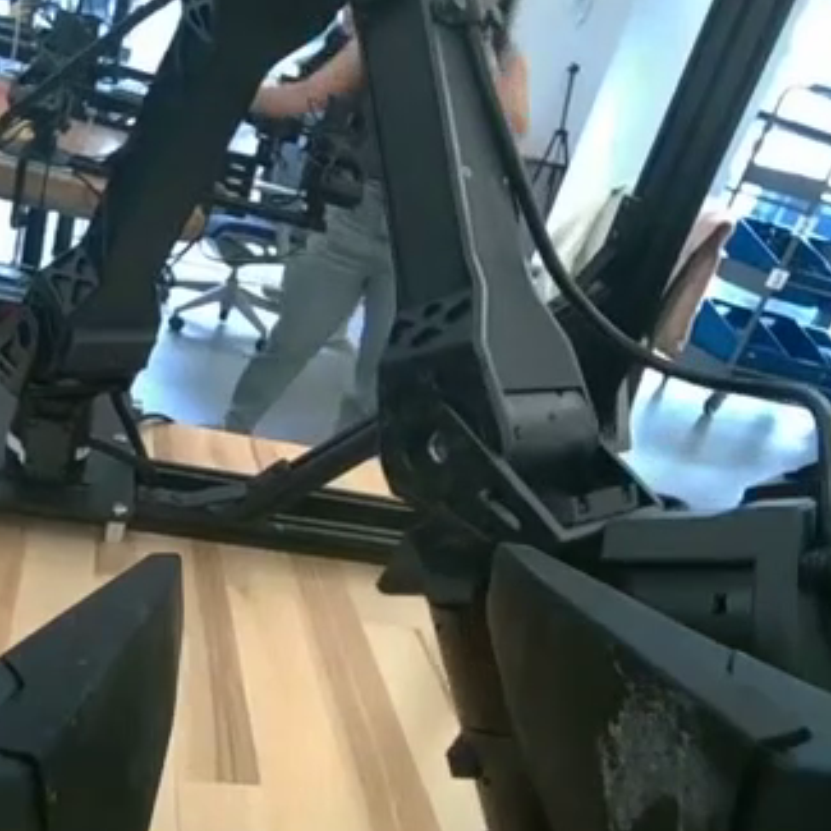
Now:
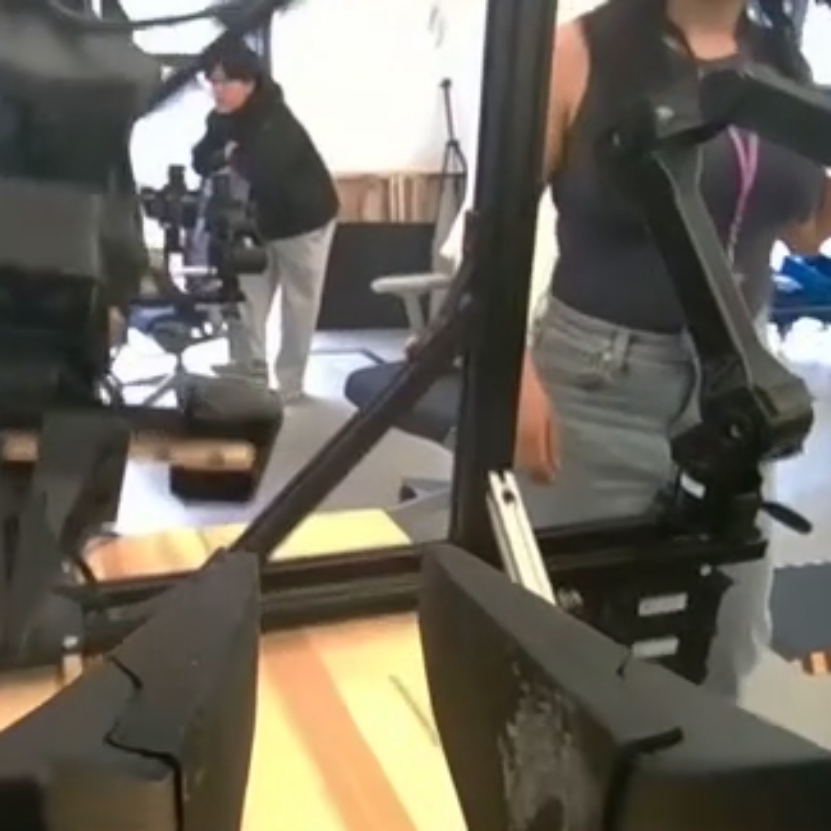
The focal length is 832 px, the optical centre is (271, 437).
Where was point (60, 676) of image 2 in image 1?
[100, 539]
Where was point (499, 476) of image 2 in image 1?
hidden
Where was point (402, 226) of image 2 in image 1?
hidden
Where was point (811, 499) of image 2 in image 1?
hidden
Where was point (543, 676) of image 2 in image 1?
on the gripper
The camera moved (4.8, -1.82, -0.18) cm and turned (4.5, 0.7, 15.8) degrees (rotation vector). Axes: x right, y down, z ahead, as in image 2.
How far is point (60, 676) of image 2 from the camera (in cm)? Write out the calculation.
Match in image 1: (100, 539)
Lens distortion: small
Without the rotation = (100, 539) rotated by (-4.5, -0.7, -15.8) degrees = (131, 651)
Parallax in x = 131 - 60 = 71 px
Pixels from centre = 131 - 271 = -140 px
Depth = (focal length · move right - pixels from centre · move ahead) / parallax = (832 · 4.8 - (-140) · (-0.18)) / 71 = (3993.6 - 25.2) / 71 = 3968.4 / 71 = 55.9 cm
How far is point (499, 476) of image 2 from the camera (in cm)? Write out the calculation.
Match in image 1: hidden, so can't triangulate
Depth ≈ 61.1 cm
